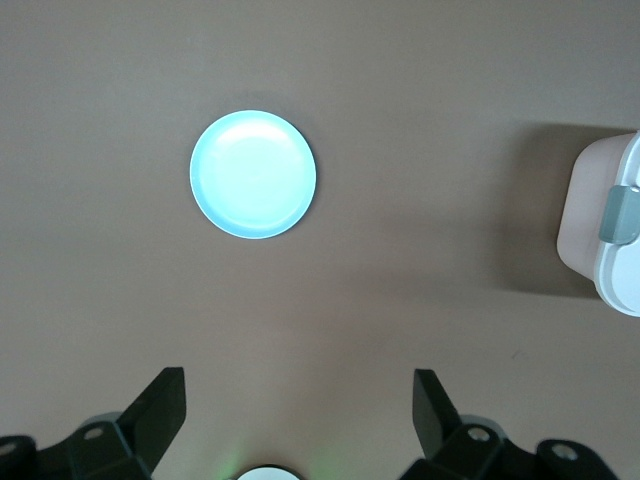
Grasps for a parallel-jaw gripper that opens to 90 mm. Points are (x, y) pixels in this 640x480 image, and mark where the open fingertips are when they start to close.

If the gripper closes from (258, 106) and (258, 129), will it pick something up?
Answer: Yes

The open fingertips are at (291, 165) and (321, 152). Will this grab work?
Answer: Yes

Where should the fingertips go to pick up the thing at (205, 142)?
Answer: [[238, 105], [244, 131]]

